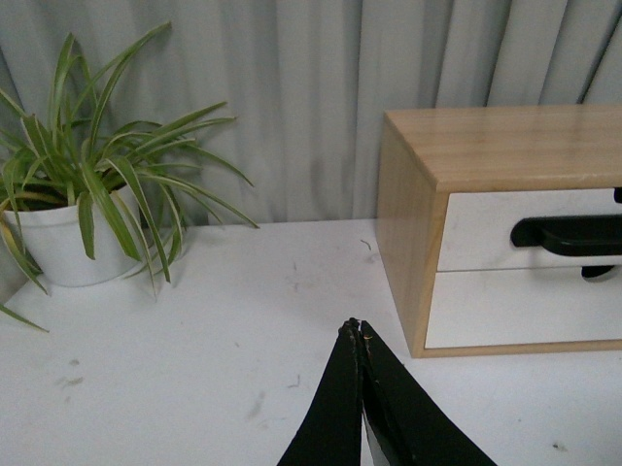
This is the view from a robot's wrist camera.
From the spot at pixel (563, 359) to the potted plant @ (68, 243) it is 60.2 cm.
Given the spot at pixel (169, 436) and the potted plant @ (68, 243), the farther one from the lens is the potted plant @ (68, 243).
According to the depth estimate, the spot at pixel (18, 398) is 39.1 cm from the camera.
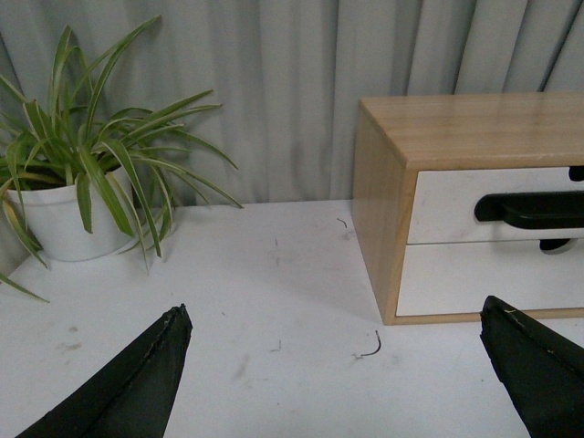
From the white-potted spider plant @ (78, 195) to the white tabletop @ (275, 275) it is 26.5 cm.
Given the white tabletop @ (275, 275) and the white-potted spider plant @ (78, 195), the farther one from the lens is the white tabletop.
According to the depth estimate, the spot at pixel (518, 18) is 51.6 cm from the camera.
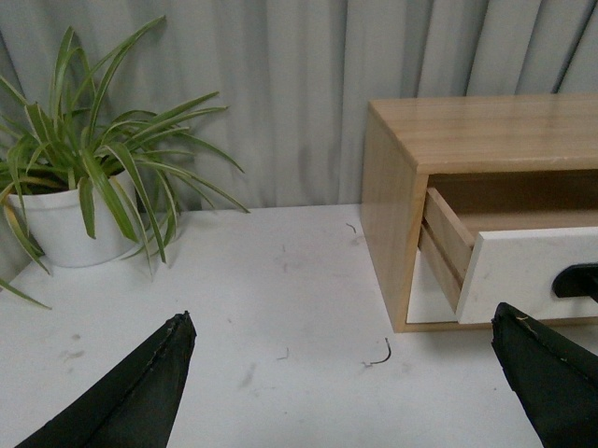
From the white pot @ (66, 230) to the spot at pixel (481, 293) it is 51.3 cm.
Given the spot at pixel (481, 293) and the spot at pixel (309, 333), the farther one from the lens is the spot at pixel (309, 333).
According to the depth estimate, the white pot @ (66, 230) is 50.8 cm from the camera.
